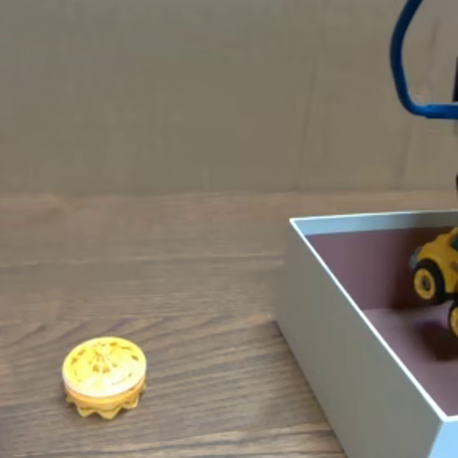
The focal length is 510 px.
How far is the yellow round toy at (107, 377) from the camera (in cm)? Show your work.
True size ~ 4.9 cm
Opposite edges: (63, 377), (144, 377)
Apparent size = 144 - 63 = 81 px
Distance from the camera = focal length * true size / apparent size = 510 * 4.9 / 81 = 30.9 cm
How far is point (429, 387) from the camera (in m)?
0.356
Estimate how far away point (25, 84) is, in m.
0.526
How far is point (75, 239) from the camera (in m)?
0.503
